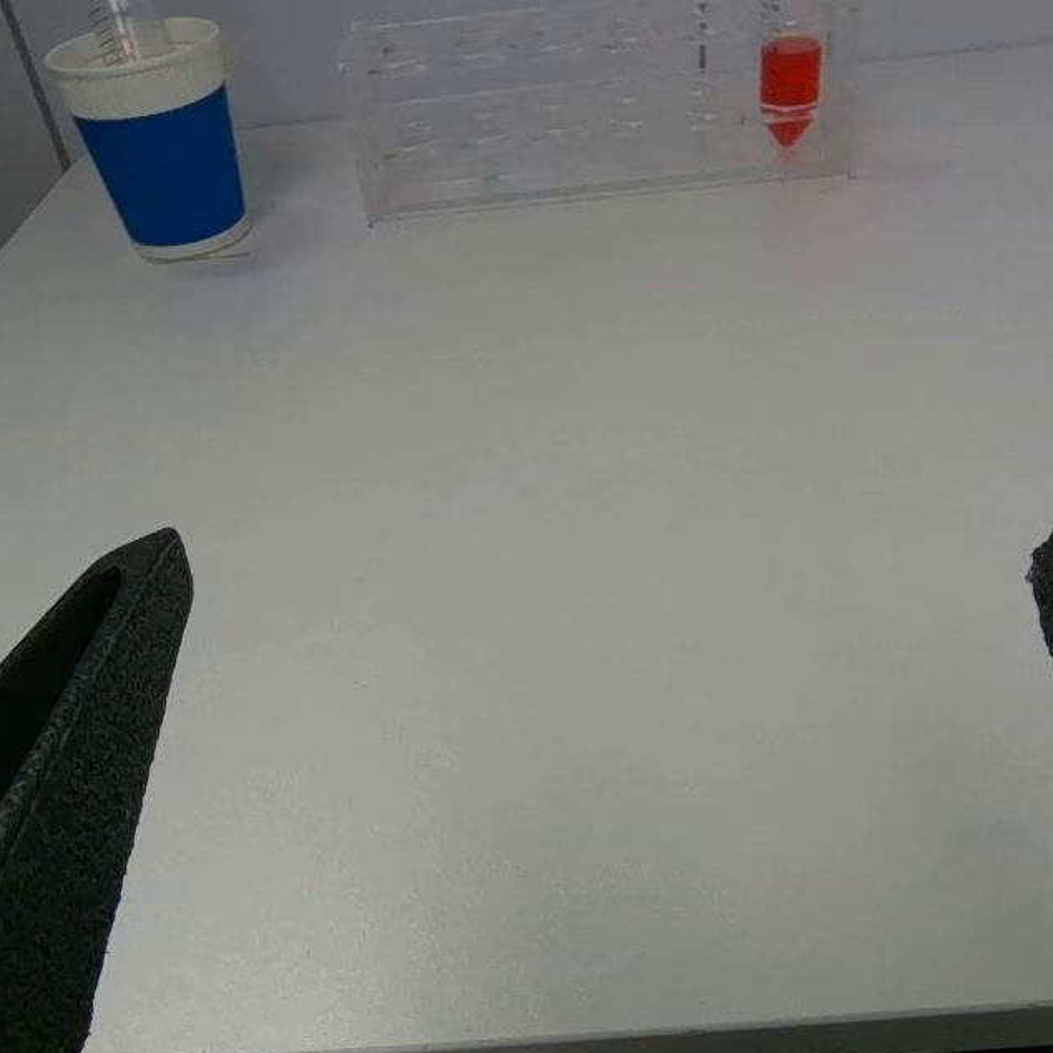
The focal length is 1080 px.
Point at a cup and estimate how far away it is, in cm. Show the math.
Position in the image: (151, 105)
Endpoints: (91, 155), (231, 128)
Size in pixels = sqrt((231 - 91)**2 + (155 - 128)**2) = 143 px
Real size ~ 6.5 cm
Distance from the camera = focal length * real size / size in pixels = 1080 * 6.5 / 143 = 49.1 cm
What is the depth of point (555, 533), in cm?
34.1
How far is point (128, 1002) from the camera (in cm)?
23.8
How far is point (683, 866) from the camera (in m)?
0.249
